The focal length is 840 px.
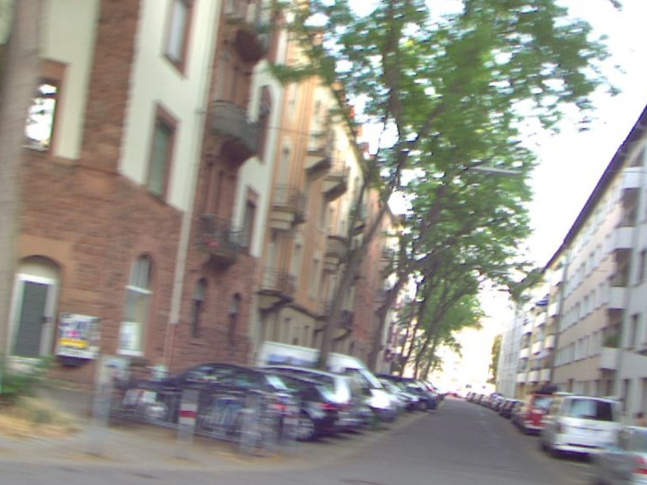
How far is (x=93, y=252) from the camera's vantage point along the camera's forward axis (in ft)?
69.5

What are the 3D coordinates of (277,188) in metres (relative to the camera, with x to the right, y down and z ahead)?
(-1.99, -2.21, 37.20)

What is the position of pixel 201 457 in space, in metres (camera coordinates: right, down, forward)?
(-1.98, 3.35, 13.32)

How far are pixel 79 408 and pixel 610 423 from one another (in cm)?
1526

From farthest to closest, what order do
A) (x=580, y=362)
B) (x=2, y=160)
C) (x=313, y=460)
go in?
(x=580, y=362), (x=313, y=460), (x=2, y=160)

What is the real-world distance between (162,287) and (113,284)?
342cm

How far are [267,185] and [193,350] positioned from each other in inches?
385

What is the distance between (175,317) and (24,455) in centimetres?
1536

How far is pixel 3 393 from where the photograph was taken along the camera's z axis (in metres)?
12.6

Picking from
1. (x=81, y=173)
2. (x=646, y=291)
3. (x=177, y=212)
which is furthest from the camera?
(x=646, y=291)

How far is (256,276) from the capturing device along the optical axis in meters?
35.3

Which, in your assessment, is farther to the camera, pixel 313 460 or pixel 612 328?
pixel 612 328

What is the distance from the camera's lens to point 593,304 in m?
52.7

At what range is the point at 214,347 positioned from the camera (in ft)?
99.1

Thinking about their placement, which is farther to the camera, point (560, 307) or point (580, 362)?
point (560, 307)

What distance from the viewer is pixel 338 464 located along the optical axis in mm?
15917

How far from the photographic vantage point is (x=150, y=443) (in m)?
13.8

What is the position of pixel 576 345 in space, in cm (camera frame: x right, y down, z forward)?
(1705, 665, 5585)

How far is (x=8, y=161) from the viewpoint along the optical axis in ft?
43.3

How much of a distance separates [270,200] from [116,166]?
49.6 ft

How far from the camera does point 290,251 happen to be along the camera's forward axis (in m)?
39.7

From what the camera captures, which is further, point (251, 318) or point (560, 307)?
point (560, 307)

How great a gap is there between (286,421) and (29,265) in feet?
30.8
